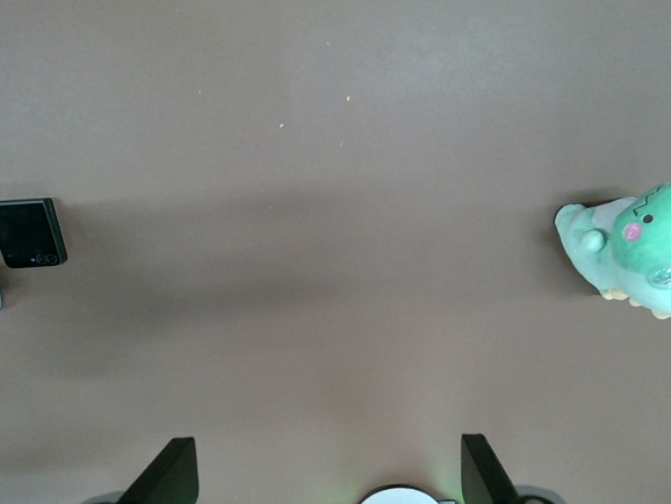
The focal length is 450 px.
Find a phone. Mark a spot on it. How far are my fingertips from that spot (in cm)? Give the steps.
Where the fingertips would meet: at (329, 444), depth ≈ 16.4 cm
Phone: at (24, 231), depth ≈ 54.6 cm
Ahead = object depth - fingertip depth = 54.6 - 16.4 = 38.2 cm
Right of the fingertips ≈ -40.0 cm
Down from the fingertips ≈ -12.0 cm
Straight-line distance = √(ahead² + right² + down²) = √(38.2² + (-40.0)² + (-12.0)²) = 56.6 cm
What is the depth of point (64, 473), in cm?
69.1
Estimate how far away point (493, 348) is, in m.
0.616
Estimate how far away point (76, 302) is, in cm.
59.5
